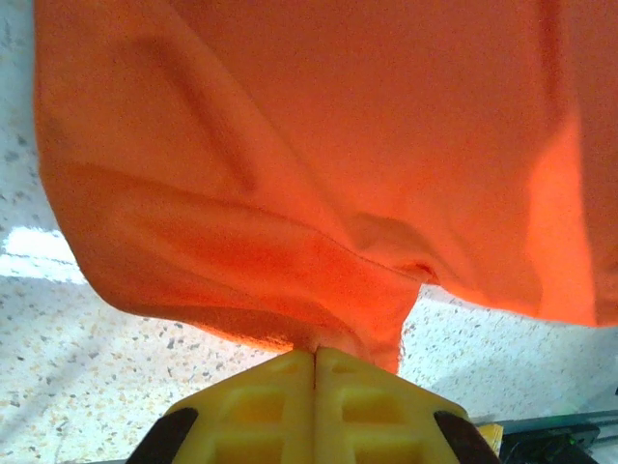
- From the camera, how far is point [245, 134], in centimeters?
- About 15 centimeters from the camera.
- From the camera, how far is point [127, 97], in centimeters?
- About 13 centimeters from the camera.
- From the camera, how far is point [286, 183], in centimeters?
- About 17 centimeters from the camera.
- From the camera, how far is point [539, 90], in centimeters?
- About 23 centimeters from the camera.
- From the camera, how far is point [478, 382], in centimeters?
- About 32 centimeters from the camera.
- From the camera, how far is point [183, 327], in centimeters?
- About 18 centimeters from the camera.
